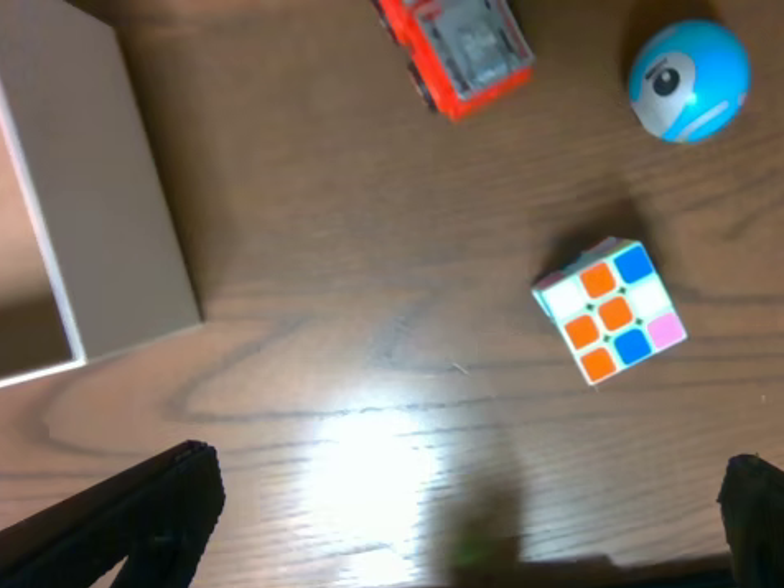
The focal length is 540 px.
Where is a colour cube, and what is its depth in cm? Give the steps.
Pixel: (605, 298)
Edges: (561, 335), (661, 281)
Size in pixels = √((661 - 561)² + (335 - 281)²) = 114 px
Actual size ≈ 5.6 cm
Depth = focal length × actual size / size in pixels = 540 × 5.6 / 114 = 26.5 cm
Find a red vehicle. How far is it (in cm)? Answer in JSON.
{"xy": [462, 40], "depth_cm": 23.8}
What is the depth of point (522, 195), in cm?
31.8
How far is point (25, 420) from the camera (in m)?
0.35
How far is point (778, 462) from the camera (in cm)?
33.1
